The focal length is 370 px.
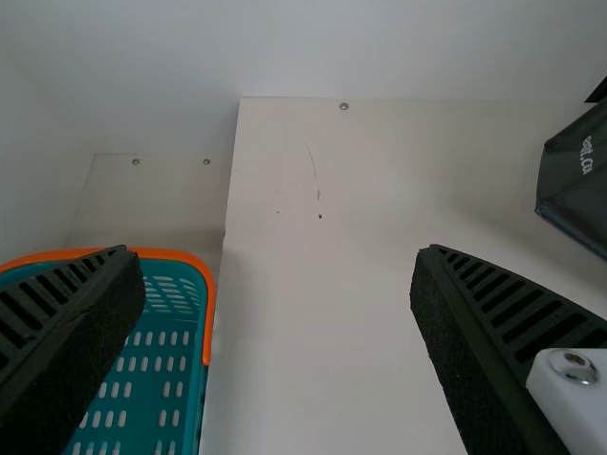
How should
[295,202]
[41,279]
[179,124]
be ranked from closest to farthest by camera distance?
[41,279]
[295,202]
[179,124]

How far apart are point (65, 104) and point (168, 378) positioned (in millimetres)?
489

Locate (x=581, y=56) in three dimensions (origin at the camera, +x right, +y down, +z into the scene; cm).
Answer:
(41.1, -25.2, 54.1)

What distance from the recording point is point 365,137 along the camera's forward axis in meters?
0.57

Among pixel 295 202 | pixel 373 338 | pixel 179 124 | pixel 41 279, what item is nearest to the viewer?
pixel 41 279

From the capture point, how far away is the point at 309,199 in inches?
20.72

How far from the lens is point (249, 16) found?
0.49 m

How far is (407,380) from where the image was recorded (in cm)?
41.9

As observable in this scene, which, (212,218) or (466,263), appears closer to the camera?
(466,263)

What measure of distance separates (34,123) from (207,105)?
277mm

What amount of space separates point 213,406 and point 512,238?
0.43 m

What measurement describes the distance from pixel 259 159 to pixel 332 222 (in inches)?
5.88

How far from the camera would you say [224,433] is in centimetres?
39.5

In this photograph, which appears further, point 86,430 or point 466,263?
point 86,430

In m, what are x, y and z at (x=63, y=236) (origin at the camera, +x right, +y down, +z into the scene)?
(-0.439, 0.016, 0.676)

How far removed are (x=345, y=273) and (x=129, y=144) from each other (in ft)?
1.71

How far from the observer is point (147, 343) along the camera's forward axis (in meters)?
0.57

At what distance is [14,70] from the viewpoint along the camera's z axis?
21.74 inches

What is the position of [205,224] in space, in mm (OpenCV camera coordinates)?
(-181, -6, 686)

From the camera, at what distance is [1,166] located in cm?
53.8

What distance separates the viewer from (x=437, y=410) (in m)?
0.41

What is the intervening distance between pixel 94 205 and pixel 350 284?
1.734ft

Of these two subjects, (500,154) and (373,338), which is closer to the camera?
(373,338)
